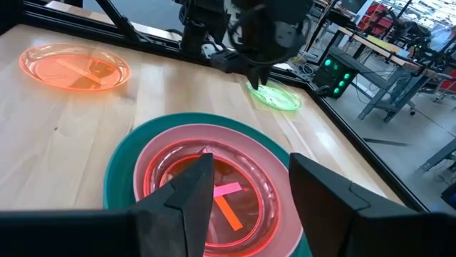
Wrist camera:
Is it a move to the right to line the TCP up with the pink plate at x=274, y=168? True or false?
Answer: true
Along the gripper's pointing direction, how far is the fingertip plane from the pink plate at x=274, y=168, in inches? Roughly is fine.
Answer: 7 in
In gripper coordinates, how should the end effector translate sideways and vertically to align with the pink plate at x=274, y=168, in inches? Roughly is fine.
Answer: right: 2 in; down: 4 in
